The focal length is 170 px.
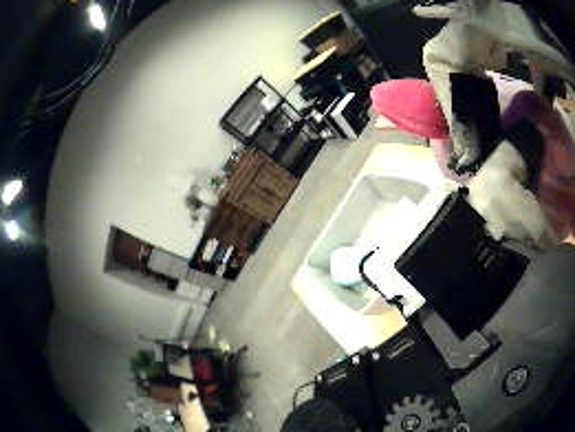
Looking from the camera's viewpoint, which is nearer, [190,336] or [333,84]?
[333,84]

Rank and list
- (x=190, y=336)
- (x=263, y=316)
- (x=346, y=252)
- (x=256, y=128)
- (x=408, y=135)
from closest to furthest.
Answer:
(x=346, y=252)
(x=408, y=135)
(x=263, y=316)
(x=256, y=128)
(x=190, y=336)

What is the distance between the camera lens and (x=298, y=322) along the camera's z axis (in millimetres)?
1445

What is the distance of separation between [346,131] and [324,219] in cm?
130.5

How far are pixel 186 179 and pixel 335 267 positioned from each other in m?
2.416

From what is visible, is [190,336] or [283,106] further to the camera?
[190,336]

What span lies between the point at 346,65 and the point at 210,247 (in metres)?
3.364

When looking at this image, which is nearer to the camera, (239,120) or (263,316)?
(263,316)

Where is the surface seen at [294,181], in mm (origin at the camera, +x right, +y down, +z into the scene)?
(98, -537, 2586)

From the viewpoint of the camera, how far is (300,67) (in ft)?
7.816

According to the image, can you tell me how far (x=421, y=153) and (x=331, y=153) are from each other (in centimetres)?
199.3

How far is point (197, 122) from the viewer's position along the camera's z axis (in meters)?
2.016

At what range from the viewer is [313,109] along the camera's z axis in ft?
7.571

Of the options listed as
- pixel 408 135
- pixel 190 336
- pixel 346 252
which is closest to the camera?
pixel 346 252

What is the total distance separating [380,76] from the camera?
176.4cm

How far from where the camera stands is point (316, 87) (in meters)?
2.198

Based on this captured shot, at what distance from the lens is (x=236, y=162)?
2280mm

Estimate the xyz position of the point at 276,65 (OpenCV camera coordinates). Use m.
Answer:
(-0.263, -2.546, 2.202)

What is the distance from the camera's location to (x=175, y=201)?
2.160 meters

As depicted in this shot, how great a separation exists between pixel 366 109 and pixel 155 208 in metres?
3.372

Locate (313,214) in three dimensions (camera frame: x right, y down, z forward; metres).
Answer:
(0.321, -0.013, 2.016)

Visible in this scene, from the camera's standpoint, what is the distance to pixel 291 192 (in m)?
2.624

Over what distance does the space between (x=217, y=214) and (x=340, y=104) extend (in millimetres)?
2307
